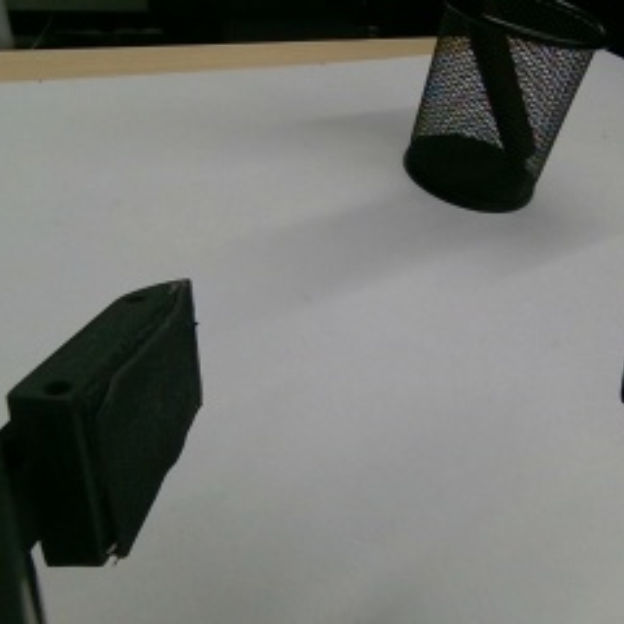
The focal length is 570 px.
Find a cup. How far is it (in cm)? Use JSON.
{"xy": [516, 45], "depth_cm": 26.4}
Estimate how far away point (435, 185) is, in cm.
32.6
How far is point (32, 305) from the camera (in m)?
0.209
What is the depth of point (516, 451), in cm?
20.6
